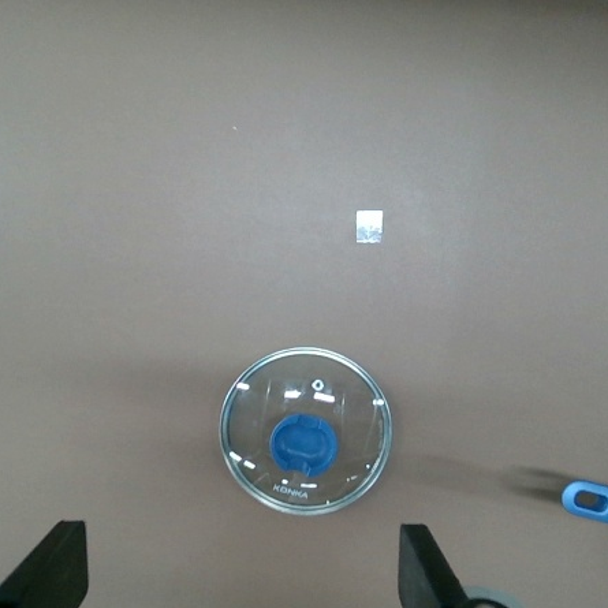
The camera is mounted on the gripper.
How broad is the lid at 308,429?
[A] 17.0 centimetres
[B] 123.6 centimetres
[C] 63.8 centimetres
[D] 32.9 centimetres
Answer: [A]
distance the small pale tag at 370,230 and the lid at 308,429
[A] 9.2 centimetres
[B] 20.0 centimetres
Answer: [B]
